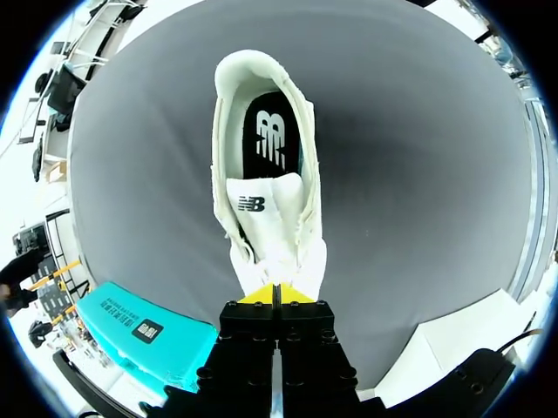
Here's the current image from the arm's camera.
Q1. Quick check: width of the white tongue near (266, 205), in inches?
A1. 1.6 in

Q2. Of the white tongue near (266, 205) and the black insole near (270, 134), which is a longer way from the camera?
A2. The black insole

